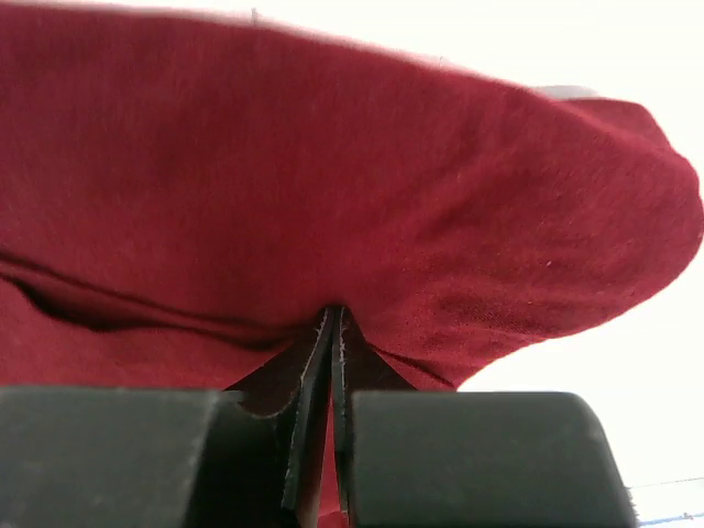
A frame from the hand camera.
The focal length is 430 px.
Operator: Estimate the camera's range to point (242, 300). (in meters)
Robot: 0.131 meters
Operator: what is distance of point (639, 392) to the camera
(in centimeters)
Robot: 22.1 centimeters
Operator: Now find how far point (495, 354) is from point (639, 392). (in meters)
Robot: 0.121 meters
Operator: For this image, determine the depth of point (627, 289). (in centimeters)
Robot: 13.2 centimeters
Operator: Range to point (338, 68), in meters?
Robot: 0.093 meters
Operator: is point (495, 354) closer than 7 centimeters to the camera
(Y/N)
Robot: N
